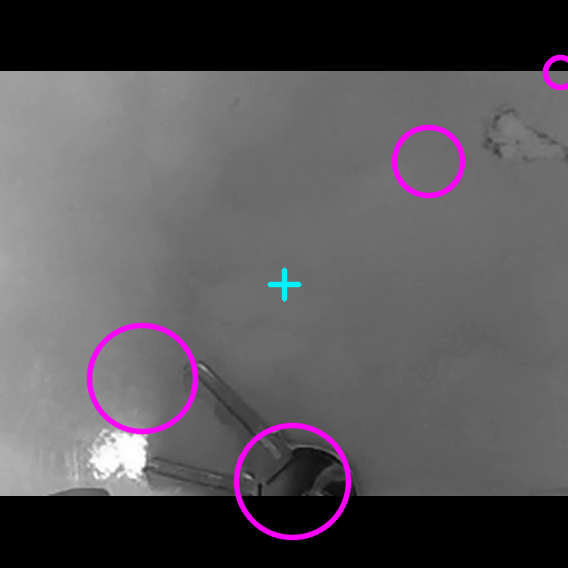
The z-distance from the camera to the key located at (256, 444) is 11 cm.
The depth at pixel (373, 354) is 10 cm.
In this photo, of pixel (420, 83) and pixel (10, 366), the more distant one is pixel (10, 366).
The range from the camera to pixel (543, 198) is 9 cm.
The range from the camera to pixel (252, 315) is 10 cm.
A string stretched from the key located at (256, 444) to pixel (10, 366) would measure 4 cm.
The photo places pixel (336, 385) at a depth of 10 cm.
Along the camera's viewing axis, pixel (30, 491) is 12 cm out.
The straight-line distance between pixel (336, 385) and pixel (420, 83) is 4 cm.
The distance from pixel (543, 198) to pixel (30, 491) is 9 cm.
